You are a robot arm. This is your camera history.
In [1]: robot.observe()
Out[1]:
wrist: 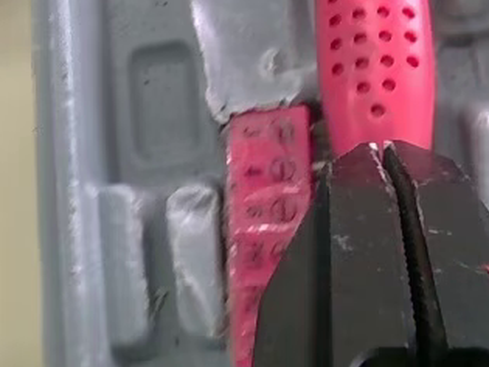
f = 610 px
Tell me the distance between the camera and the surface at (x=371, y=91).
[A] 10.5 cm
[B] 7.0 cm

[A] 10.5 cm

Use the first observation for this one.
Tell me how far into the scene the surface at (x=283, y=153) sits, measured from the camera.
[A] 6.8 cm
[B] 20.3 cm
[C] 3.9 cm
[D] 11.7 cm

[D] 11.7 cm

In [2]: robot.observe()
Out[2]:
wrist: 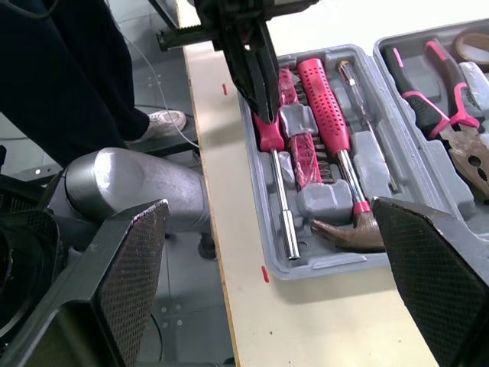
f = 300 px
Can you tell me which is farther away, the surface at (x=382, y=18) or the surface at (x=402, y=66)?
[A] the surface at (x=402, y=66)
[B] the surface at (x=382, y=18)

[B] the surface at (x=382, y=18)

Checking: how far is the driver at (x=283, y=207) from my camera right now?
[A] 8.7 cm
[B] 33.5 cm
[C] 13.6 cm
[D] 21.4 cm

[D] 21.4 cm

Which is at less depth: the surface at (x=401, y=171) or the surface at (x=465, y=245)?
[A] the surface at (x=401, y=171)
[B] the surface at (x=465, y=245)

[B] the surface at (x=465, y=245)

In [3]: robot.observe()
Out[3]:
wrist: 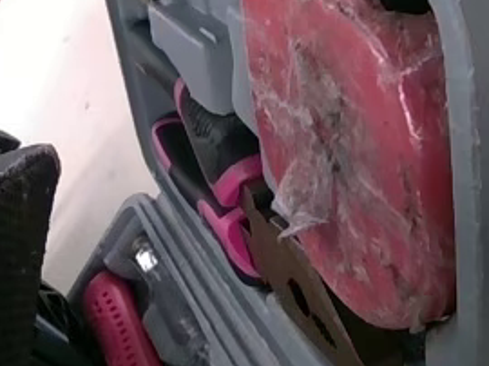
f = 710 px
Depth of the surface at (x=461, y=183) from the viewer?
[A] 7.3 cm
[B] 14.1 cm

[A] 7.3 cm

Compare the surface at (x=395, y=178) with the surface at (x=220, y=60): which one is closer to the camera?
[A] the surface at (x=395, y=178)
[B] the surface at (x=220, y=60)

[A] the surface at (x=395, y=178)

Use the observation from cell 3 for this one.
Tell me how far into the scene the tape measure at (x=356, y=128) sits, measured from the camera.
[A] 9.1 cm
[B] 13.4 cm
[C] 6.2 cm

[A] 9.1 cm

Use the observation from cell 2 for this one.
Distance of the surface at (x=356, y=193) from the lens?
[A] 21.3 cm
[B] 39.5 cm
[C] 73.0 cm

[A] 21.3 cm

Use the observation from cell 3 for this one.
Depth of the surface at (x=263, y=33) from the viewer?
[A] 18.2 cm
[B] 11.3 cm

[B] 11.3 cm

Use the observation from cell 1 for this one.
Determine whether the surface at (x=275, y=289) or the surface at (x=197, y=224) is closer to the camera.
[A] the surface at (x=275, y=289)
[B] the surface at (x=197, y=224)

[A] the surface at (x=275, y=289)

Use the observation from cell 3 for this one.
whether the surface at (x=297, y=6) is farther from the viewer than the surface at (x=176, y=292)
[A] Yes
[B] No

[B] No

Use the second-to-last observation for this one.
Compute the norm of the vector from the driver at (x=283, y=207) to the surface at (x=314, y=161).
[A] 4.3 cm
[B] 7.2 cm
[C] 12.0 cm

[A] 4.3 cm

